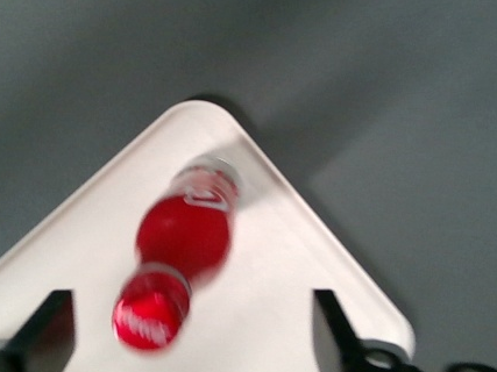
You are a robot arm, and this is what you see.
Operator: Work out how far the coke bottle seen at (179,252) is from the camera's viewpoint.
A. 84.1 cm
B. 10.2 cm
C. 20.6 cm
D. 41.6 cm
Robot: C.
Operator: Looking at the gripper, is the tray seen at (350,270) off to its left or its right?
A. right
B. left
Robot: A.
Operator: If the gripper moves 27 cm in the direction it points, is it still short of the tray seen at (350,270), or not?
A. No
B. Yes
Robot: A.
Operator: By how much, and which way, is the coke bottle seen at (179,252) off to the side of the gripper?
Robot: left by 0.7 cm
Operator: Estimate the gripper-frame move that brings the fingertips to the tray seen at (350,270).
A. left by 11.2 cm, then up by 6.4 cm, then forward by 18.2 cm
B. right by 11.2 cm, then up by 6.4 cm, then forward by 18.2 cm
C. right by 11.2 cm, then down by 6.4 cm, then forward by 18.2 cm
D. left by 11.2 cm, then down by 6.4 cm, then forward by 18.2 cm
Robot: C.
